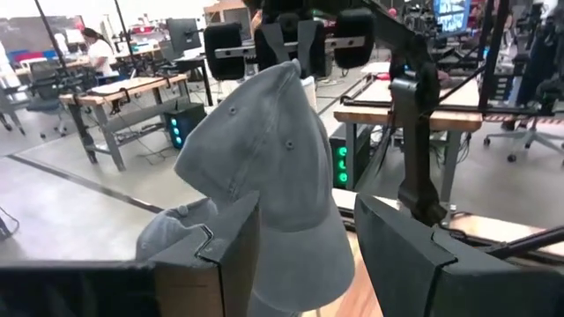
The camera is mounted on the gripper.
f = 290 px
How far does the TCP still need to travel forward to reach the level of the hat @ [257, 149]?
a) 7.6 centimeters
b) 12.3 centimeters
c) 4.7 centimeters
b
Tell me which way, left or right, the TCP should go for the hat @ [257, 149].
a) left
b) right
a
